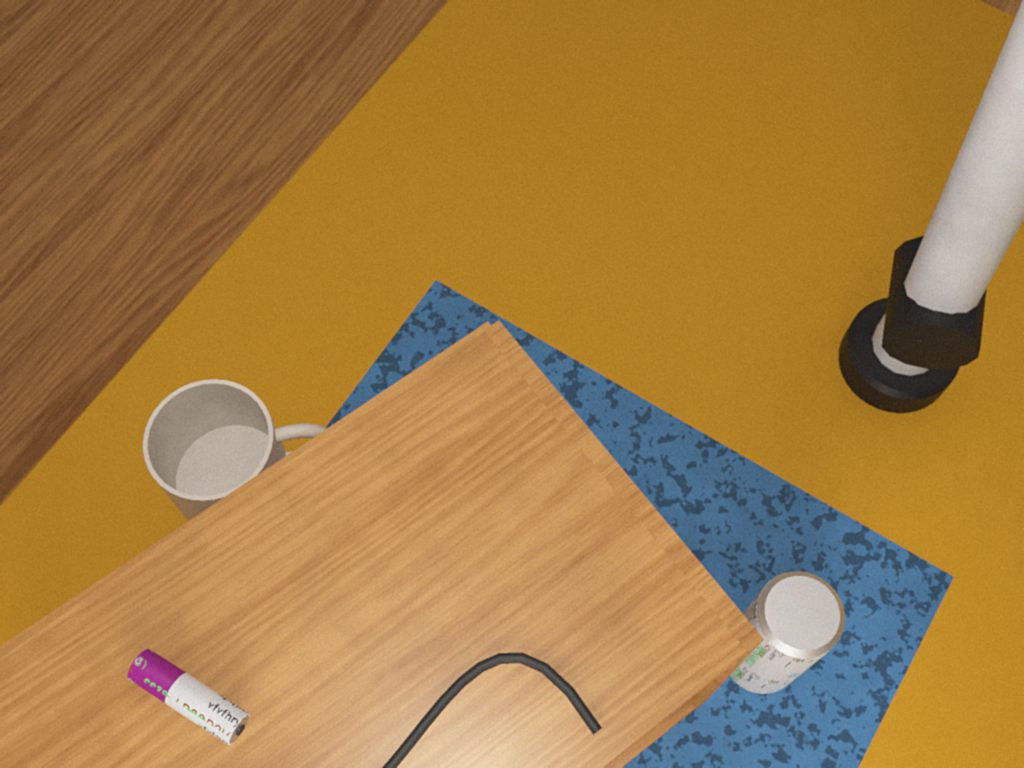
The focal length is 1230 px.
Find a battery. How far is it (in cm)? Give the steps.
Position in the image: (188, 696)
Edge pixels: (134, 660), (242, 731)
Size in the image = √((242 − 134)² + (731 − 660)²) = 129 px
Physical size ≈ 6.8 cm
Distance = focal length × physical size / size in the image = 1230 × 6.8 / 129 = 64.8 cm
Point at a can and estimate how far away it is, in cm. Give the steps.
Position in the image: (790, 630)
Edge pixels: (752, 603), (812, 663)
Size in the image = √((812 − 752)² + (663 − 603)²) = 85 px
Physical size ≈ 4.9 cm
Distance = focal length × physical size / size in the image = 1230 × 4.9 / 85 = 70.9 cm
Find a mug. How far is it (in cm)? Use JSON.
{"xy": [213, 442], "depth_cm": 91.8}
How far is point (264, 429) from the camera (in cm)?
91.0
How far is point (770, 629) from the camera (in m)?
0.73
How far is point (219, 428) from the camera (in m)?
0.92
